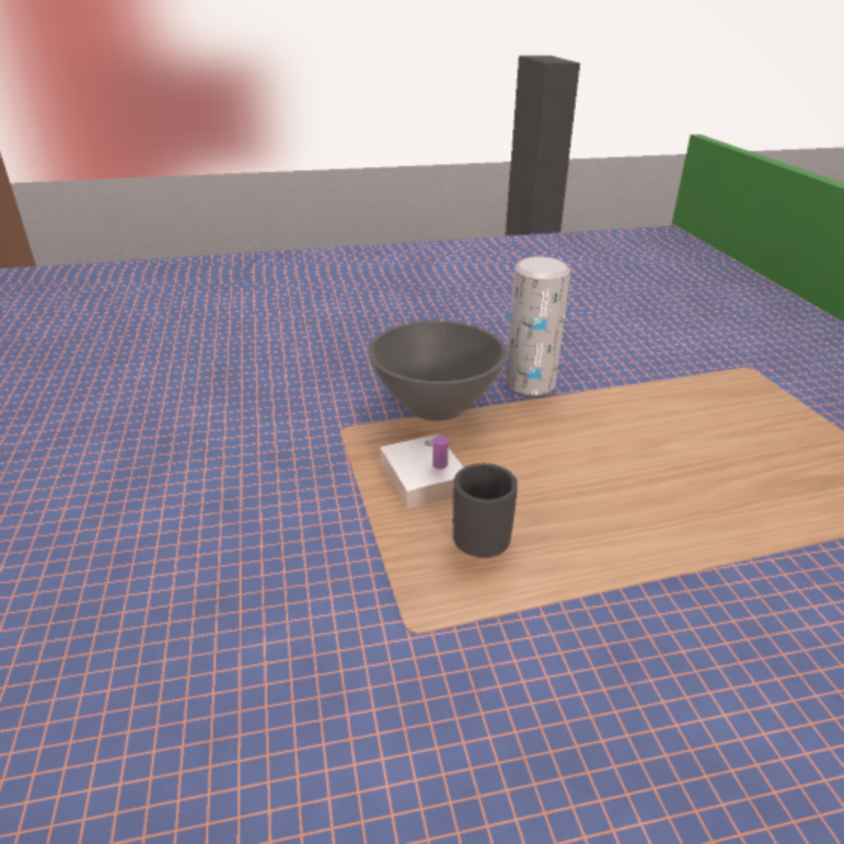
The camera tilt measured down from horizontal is 33 degrees.
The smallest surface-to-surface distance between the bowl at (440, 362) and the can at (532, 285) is 17 millimetres.
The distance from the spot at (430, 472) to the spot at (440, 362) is 180 millimetres.
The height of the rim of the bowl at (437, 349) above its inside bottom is 56 millimetres.
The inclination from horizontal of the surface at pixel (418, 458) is 0 degrees.
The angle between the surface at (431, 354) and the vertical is 32 degrees.
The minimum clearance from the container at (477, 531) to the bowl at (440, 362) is 107 millimetres.
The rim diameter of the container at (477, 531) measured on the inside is 40 millimetres.
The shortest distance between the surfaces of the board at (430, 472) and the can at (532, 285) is 132 millimetres.
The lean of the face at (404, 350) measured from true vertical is 29 degrees.
